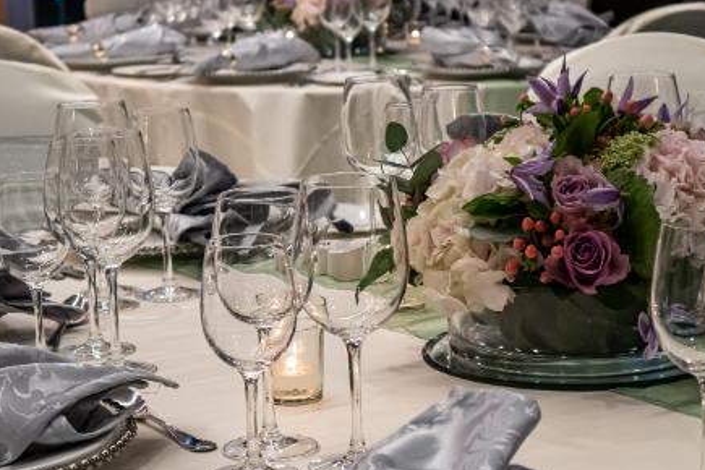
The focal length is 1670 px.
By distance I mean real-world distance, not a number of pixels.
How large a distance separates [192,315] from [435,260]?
473mm

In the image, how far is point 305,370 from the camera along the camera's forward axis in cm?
162

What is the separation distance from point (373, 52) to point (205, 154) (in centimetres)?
250

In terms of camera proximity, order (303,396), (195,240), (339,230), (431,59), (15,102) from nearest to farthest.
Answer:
(339,230), (303,396), (195,240), (15,102), (431,59)

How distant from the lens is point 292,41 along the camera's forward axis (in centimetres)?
460

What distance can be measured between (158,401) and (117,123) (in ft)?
1.89

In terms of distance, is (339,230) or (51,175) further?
(51,175)

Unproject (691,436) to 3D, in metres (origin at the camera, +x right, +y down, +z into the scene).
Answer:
(0.30, 0.18, 1.48)

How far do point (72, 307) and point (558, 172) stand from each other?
0.64m

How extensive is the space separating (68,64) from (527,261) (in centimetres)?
361

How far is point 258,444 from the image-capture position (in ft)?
4.64

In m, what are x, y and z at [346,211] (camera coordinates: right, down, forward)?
(-0.01, -0.02, 1.38)

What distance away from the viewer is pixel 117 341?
71.4 inches

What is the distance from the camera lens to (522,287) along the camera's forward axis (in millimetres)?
1633

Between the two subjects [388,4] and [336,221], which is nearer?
[336,221]

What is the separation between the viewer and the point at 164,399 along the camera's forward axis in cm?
166

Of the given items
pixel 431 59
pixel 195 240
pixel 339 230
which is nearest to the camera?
pixel 339 230

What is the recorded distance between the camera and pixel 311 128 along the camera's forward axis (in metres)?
4.20

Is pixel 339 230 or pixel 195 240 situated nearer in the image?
pixel 339 230

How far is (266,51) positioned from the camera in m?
4.52

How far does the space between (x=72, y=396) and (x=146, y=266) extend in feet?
2.91

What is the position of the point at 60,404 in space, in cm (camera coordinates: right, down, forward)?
(-25, 14, 143)

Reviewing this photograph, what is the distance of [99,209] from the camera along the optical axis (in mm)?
1716
